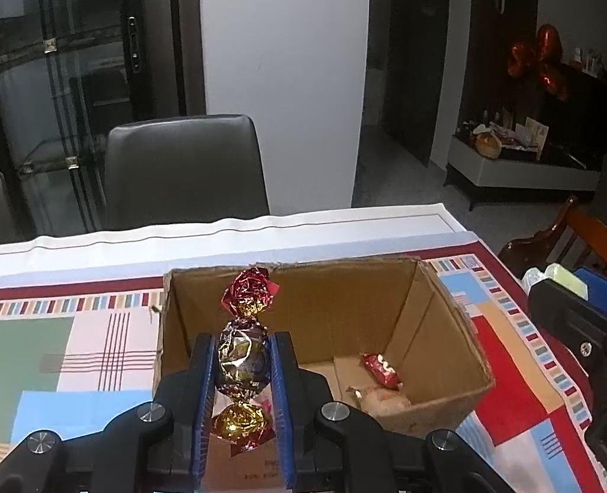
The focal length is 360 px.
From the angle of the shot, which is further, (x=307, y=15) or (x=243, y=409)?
(x=307, y=15)

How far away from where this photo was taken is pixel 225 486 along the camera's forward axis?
10.22 inches

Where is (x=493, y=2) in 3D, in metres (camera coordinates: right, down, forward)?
(1.355, -1.600, 1.793)

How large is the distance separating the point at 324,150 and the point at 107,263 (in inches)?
41.77

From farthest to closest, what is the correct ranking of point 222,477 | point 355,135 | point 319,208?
point 319,208 → point 355,135 → point 222,477

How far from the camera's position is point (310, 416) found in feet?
0.250

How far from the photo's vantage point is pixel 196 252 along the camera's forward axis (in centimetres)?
56.5

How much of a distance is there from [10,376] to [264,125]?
1171mm

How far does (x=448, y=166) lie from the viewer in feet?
8.289

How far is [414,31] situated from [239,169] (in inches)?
107.00

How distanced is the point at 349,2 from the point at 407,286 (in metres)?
1.166

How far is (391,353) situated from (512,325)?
0.230m

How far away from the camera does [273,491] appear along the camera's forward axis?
0.918ft

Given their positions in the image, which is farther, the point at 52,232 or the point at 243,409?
the point at 52,232

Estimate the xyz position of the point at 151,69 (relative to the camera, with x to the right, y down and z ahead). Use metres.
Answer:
(-0.540, -0.665, 1.152)

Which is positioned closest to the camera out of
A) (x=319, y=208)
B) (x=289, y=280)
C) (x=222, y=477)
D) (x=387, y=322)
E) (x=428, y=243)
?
(x=222, y=477)

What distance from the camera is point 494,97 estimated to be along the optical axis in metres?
2.236

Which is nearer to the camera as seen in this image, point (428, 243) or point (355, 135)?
point (428, 243)

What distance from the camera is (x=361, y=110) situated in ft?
4.440

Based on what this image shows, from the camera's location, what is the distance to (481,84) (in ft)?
7.122

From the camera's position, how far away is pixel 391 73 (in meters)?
3.146

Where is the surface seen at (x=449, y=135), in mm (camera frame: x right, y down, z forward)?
(1106, -803, 2464)

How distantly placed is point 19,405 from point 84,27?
4.257ft
